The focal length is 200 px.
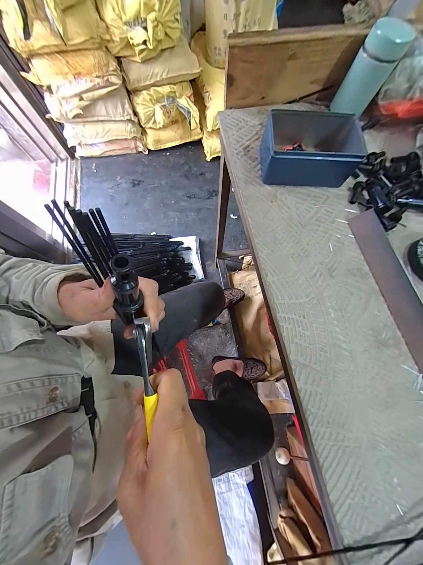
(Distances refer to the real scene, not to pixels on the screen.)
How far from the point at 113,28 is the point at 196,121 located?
549 millimetres

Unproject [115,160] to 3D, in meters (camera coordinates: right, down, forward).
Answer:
(-0.744, -0.947, 1.532)

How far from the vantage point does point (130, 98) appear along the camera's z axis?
1.246 m

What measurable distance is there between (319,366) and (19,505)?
30.9 centimetres

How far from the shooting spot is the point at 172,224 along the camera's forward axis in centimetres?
127.7

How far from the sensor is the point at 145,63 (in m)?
1.118

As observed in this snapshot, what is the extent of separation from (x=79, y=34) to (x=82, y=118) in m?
0.393

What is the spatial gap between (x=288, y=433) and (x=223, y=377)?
1.869 ft

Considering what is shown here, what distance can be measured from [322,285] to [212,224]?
1.061 metres

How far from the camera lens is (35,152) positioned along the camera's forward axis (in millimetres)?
1452

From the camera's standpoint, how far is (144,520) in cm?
11.5

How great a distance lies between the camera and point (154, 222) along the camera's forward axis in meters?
1.282

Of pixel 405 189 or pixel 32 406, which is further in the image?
pixel 405 189

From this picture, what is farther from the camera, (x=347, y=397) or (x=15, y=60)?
(x=15, y=60)

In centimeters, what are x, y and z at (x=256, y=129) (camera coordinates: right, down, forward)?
(9.0, -30.2, 38.9)

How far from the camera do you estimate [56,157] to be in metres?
1.471

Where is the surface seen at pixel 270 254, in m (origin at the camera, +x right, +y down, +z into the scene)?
(0.092, -0.043, 0.306)

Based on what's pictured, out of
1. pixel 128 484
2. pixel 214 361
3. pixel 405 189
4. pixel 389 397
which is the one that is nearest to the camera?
pixel 128 484

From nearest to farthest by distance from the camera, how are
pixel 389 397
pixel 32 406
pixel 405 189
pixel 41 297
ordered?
pixel 32 406 < pixel 41 297 < pixel 389 397 < pixel 405 189

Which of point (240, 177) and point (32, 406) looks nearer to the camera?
point (32, 406)

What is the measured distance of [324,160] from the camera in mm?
295

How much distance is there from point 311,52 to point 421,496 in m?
0.653

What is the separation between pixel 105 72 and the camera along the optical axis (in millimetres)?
1100
